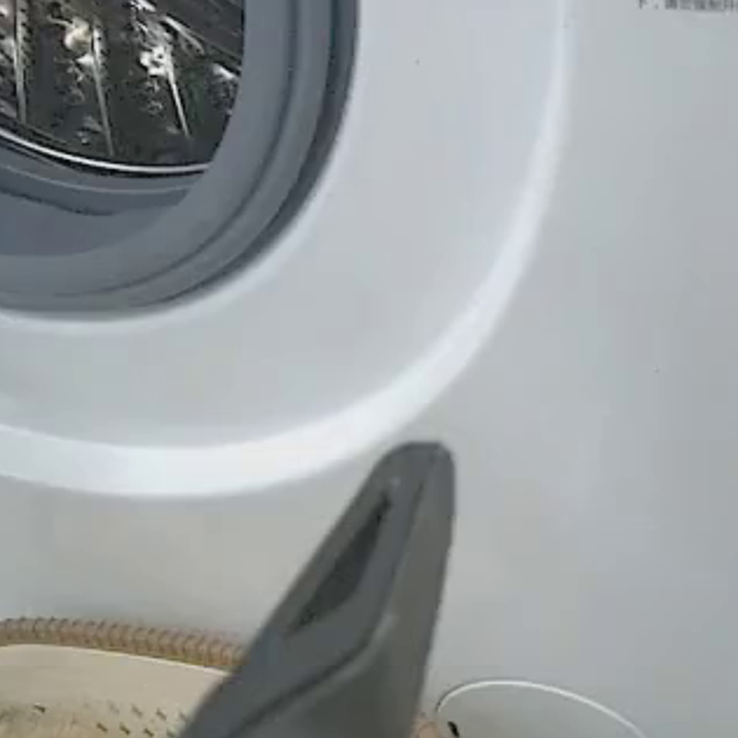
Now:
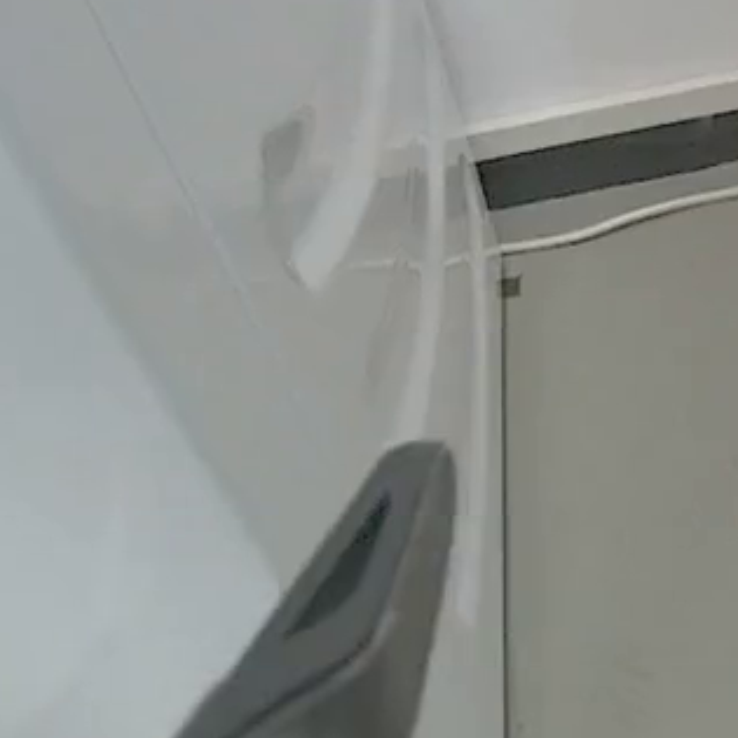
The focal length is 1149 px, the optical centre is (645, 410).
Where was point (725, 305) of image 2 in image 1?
out of view
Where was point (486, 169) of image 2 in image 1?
out of view
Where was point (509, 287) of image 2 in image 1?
out of view
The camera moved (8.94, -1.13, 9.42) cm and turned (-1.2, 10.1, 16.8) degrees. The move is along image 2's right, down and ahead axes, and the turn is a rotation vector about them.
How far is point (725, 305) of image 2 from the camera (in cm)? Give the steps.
Same point in image 1: out of view, so can't triangulate
Depth ~ 75.7 cm
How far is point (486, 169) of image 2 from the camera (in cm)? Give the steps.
Same point in image 1: out of view, so can't triangulate
Depth ~ 84.8 cm
